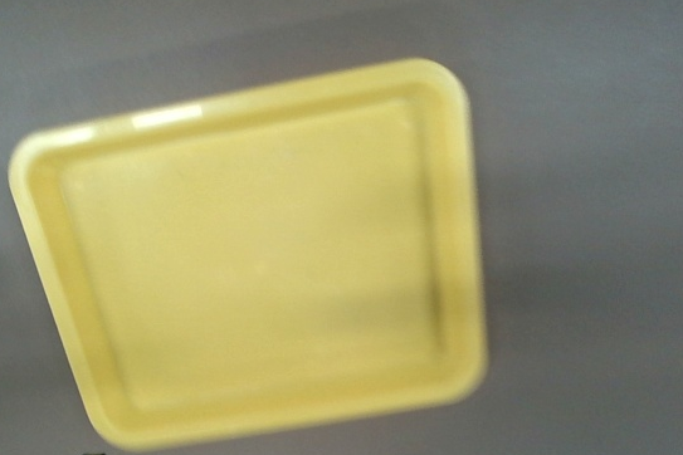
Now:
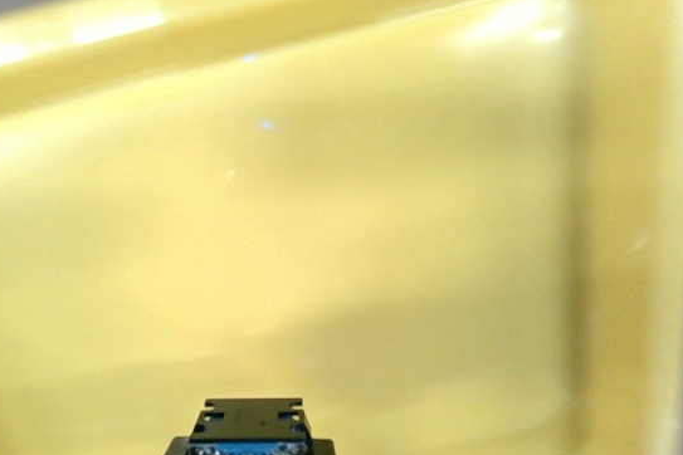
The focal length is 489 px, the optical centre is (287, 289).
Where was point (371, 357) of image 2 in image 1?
[311, 290]
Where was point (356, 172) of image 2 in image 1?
[303, 185]
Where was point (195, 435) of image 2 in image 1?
moved
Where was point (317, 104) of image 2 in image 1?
[283, 150]
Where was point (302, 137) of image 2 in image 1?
[275, 166]
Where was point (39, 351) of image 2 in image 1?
[126, 275]
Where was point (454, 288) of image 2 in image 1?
[357, 252]
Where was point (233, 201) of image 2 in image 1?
[238, 197]
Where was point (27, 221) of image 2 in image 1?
[128, 202]
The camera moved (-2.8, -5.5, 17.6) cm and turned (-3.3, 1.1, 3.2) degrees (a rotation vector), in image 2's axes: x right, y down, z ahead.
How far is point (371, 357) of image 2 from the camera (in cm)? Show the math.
In image 1: (311, 290)
Lens distortion: small
With the camera's turn undone = (311, 290) rotated by (3.3, -1.1, -3.2) degrees = (301, 261)
Parallax in y = 261 - 357 = -96 px
Pixels from centre = 261 - 289 = -28 px
Depth = (focal length × move down - pixels from centre × move ahead) / parallax = (489 × (-5.5) - (-28) × 17.6) / (-96) = (-2689.5 - (-492.8)) / (-96) = -2196.7 / (-96) = 22.9 cm
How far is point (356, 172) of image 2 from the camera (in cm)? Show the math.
In image 1: (303, 185)
Lens distortion: small
With the camera's turn undone = (303, 185) rotated by (3.3, -1.1, -3.2) degrees = (287, 155)
Parallax in x = 287 - 356 = -69 px
Pixels from centre = 287 - 287 = 0 px
Depth = (focal length × move right - pixels from centre × move ahead) / parallax = (489 × (-2.8) - 0 × 17.6) / (-69) = (-1369.2 - 0) / (-69) = -1369.2 / (-69) = 19.8 cm
